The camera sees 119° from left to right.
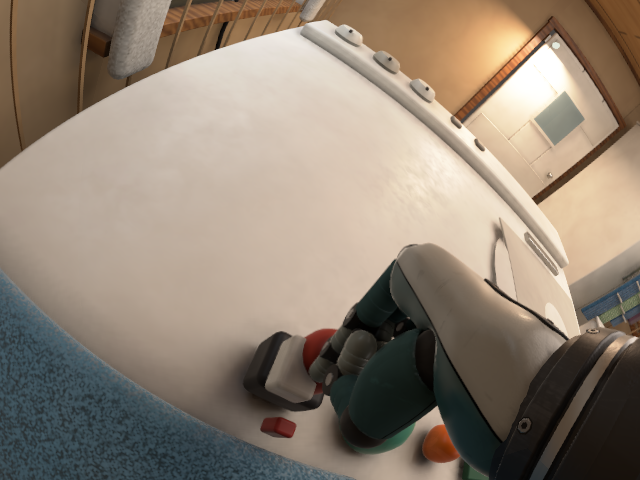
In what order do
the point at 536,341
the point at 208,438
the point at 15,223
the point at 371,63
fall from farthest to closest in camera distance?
the point at 371,63 → the point at 15,223 → the point at 208,438 → the point at 536,341

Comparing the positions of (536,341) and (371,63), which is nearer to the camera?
(536,341)

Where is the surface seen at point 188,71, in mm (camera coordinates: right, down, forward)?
(-228, -293, 446)

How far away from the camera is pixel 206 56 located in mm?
499

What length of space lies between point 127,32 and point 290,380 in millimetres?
747

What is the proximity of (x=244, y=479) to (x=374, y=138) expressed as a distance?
0.65 metres

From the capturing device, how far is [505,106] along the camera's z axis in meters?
2.18

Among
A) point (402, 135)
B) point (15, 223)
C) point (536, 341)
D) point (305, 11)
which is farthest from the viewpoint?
point (305, 11)

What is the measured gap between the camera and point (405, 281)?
0.391 ft

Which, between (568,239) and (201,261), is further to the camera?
(568,239)

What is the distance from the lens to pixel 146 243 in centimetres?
27.0

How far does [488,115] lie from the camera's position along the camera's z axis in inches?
90.22

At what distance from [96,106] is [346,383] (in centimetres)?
43.5

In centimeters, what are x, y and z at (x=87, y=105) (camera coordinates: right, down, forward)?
(-73.9, -42.8, 71.7)

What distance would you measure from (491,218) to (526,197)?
496mm

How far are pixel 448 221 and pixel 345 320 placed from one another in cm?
54.8

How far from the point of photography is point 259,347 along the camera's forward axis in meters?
0.26

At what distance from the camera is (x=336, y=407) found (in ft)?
0.41

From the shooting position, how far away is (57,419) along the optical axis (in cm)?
11.5

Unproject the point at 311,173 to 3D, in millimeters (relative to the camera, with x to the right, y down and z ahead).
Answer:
(-13, -102, 463)

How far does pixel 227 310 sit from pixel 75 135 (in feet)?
0.93

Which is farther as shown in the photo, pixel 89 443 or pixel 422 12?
pixel 422 12

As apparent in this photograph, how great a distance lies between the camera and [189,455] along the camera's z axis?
14.9 cm
